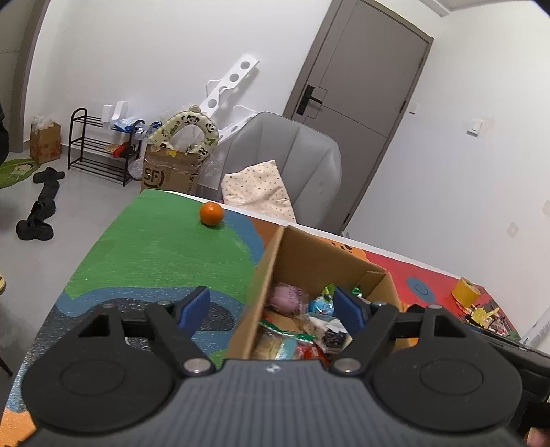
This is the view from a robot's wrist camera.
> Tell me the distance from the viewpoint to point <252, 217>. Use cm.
Close to 51.0 cm.
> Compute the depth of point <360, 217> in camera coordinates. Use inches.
Somewhere near 78.8 in.
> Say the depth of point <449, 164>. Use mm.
Looks like 1153 mm.
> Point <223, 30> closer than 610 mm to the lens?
Nope.
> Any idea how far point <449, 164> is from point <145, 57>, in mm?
It comes to 2123 mm.
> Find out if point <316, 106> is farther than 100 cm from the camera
Yep.
